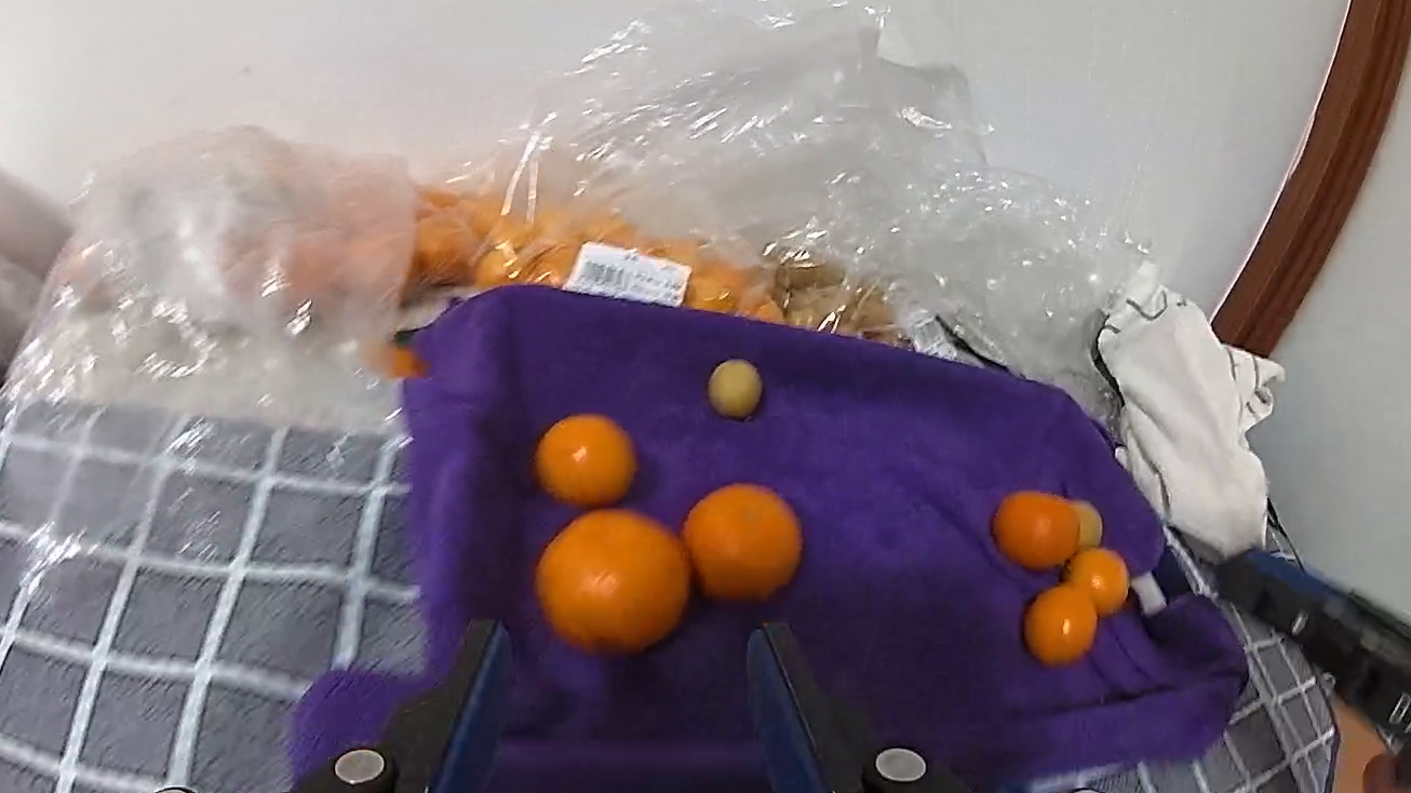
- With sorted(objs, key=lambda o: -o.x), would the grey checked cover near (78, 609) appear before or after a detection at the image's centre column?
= after
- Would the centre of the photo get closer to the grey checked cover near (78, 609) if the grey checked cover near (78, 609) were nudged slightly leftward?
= no
